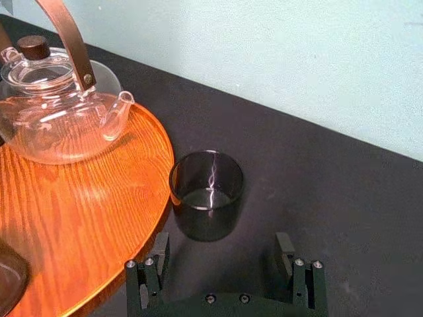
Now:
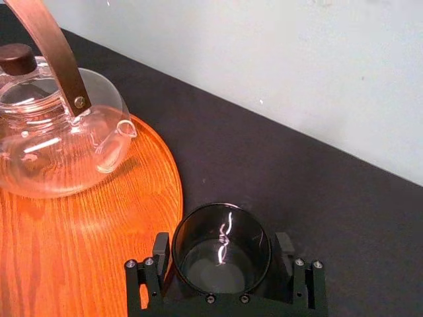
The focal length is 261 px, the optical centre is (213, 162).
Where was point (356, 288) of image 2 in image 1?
[315, 215]
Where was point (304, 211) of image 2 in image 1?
[274, 165]
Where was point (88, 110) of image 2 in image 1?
[94, 87]
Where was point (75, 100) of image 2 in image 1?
[84, 76]
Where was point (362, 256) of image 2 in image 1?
[320, 194]
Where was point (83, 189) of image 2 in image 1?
[90, 156]
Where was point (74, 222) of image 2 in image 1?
[84, 182]
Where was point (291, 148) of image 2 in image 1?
[264, 120]
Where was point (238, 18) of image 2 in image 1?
[212, 13]
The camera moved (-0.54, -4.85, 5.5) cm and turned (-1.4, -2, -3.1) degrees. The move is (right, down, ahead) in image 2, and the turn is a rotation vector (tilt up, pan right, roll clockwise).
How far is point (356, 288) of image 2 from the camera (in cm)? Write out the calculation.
Match in image 1: (315, 215)
Lens distortion: small
Without the rotation = (315, 215) rotated by (1.4, 2, 3.1) degrees = (322, 215)
Parallax in y = 215 - 288 = -73 px
Pixels from centre = 215 - 162 = 53 px
Depth = (focal length * move down - pixels from centre * move ahead) / parallax = (261 * (-4.85) - 53 * 5.5) / (-73) = (-1265.85 - 291.5) / (-73) = -1557.35 / (-73) = 21.3 cm
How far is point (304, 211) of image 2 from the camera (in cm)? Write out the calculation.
Match in image 1: (274, 165)
Lens distortion: small
Without the rotation = (274, 165) rotated by (1.4, 2, 3.1) degrees = (284, 162)
Parallax in y = 162 - 211 = -49 px
Pixels from centre = 162 - 162 = 0 px
Depth = (focal length * move down - pixels from centre * move ahead) / parallax = (261 * (-4.85) - 0 * 5.5) / (-49) = (-1265.85 - 0) / (-49) = -1265.85 / (-49) = 25.8 cm
